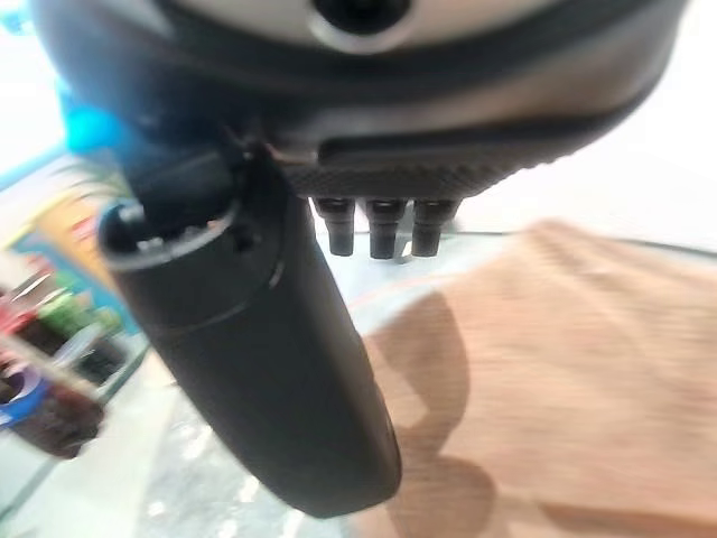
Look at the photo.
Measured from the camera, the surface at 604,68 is 44 millimetres away.
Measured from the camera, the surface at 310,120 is 47 millimetres away.
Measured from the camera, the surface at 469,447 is 141 millimetres away.
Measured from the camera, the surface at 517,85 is 45 millimetres away.
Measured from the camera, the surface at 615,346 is 149 millimetres away.
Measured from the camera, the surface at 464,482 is 132 millimetres away.
